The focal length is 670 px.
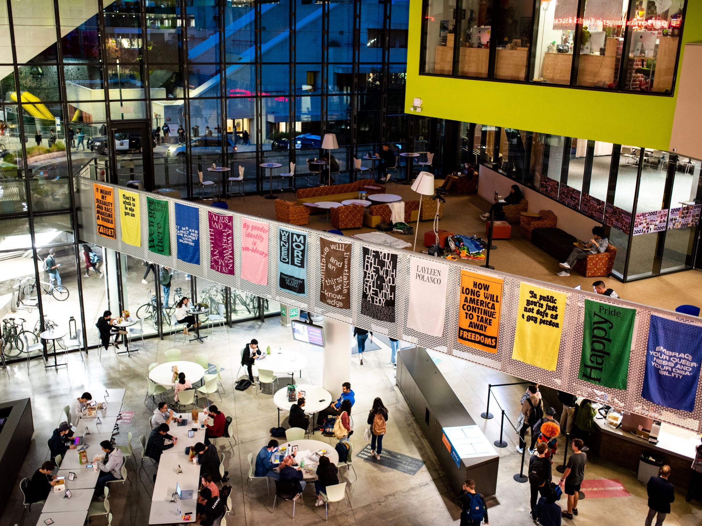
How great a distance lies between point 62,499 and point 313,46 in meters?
15.5

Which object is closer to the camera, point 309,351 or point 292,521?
point 292,521

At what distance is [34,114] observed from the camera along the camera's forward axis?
1703cm

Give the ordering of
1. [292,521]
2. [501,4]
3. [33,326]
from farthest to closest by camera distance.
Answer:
[33,326] > [501,4] > [292,521]

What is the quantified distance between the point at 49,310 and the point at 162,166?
5.21 m

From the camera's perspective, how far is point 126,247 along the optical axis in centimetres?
1589

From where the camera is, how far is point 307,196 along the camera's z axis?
20891mm

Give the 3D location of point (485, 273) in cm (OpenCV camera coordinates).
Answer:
(213, 16, 1064)

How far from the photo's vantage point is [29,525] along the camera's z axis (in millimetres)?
12226

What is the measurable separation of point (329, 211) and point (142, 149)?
577 centimetres

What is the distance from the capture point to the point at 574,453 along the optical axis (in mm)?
12379

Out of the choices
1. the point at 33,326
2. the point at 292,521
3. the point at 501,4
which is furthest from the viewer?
the point at 33,326

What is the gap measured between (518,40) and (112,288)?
12.7 metres

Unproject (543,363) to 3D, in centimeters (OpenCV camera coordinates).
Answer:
(300, 156, 1044)

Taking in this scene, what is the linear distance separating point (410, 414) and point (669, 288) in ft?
21.3

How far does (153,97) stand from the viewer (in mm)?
18949

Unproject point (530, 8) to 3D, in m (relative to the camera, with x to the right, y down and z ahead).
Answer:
(3.90, -5.53, 14.59)

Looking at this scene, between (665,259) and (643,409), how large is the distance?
265 inches

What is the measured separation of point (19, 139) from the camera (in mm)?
17008

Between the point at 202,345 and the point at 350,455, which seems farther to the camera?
the point at 202,345

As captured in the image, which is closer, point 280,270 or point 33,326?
point 280,270

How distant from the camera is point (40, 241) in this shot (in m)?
18.0

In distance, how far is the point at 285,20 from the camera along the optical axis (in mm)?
21024
